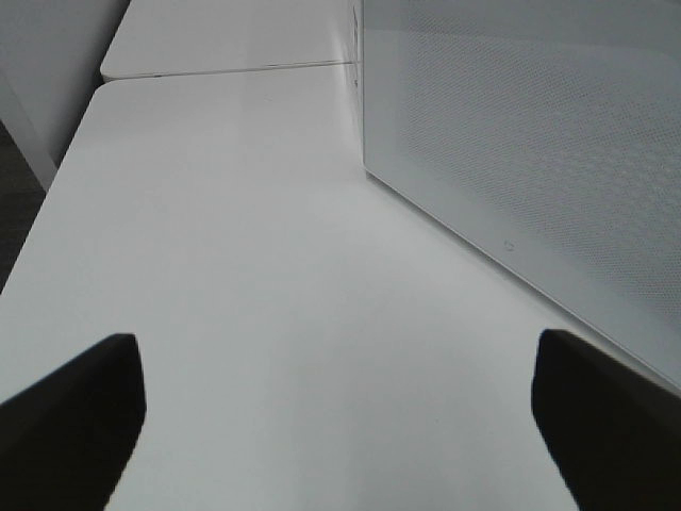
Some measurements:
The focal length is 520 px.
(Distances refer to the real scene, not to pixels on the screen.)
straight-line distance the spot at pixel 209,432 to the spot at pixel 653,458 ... 0.326 meters.
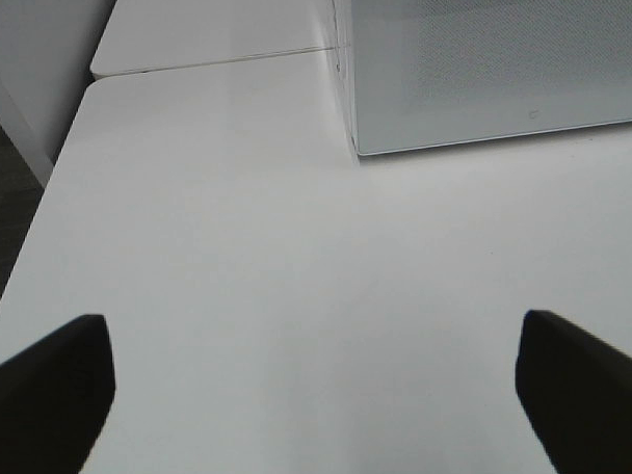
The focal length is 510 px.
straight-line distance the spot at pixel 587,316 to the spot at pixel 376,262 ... 0.164 meters.
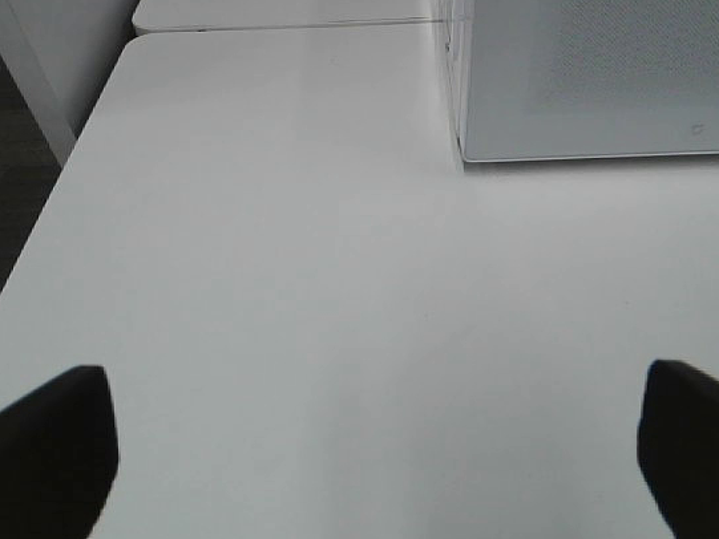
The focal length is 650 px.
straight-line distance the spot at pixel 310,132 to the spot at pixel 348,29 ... 0.163 meters.
